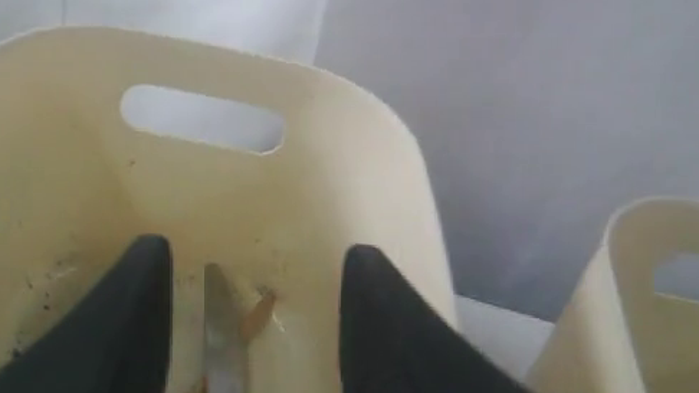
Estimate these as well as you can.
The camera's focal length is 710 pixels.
fingertip advance needed to reach the flat steel knife @ column 223, row 390: 166 millimetres
Hand cam up/down from the gripper axis for the thin wooden chopstick @ column 261, row 310: Down
gripper advance to level with the thin wooden chopstick @ column 261, row 310: 206 millimetres
the flat steel knife @ column 223, row 390 lateral offset from the fingertips: Left 16 millimetres
